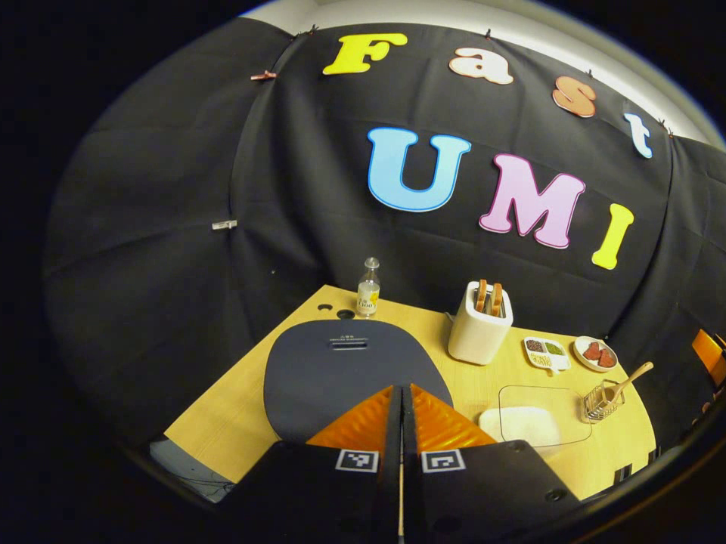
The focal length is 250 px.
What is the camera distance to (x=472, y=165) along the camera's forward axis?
2.119 feet

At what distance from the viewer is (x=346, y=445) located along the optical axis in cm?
7.8

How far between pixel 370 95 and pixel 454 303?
0.917 meters

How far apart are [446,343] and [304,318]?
1.374 feet

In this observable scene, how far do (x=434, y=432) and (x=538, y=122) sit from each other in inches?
37.94

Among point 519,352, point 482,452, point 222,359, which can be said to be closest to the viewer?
point 482,452

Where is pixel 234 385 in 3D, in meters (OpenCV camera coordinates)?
(-0.288, 0.267, 0.410)

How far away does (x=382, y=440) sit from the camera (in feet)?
0.267

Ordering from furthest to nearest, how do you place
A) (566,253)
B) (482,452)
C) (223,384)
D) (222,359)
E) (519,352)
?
(222,359), (566,253), (519,352), (223,384), (482,452)

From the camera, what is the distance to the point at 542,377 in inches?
17.99

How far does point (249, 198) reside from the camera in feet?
2.773

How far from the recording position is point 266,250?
2.987 feet

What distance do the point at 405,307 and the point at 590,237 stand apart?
0.764 m

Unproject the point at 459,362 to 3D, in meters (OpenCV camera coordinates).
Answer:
(0.240, 0.265, 0.544)

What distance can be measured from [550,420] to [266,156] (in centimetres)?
126.4

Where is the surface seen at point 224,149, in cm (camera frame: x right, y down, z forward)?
(-54.3, -50.8, 68.3)

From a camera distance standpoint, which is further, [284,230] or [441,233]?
[284,230]

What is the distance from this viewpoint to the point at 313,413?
207mm

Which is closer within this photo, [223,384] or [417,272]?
[223,384]

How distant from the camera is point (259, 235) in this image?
889 millimetres

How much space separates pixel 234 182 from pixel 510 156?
1.000 metres

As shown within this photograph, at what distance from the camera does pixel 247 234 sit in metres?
0.888
